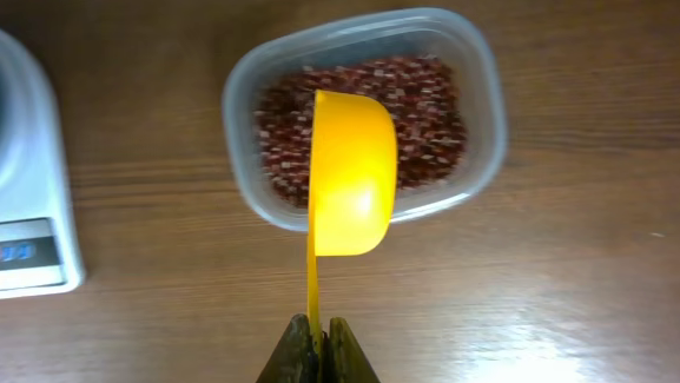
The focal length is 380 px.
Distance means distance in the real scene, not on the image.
Prompt: How far would I have to move to get from the spot at (133, 134) to the spot at (119, 252) in a straight line?
Response: 4 inches

Prompt: Is the spot at (28, 248) more distant from the camera than 6 inches?
Response: Yes

Prompt: Depth estimate for the spot at (229, 270), please.
Response: 12 inches.

Prompt: I need to know which is nearer the camera, the spot at (573, 308) or the spot at (281, 370).
Response: The spot at (281, 370) is closest.

Prompt: what depth is the spot at (119, 252) at
Response: I'd say 12 inches.

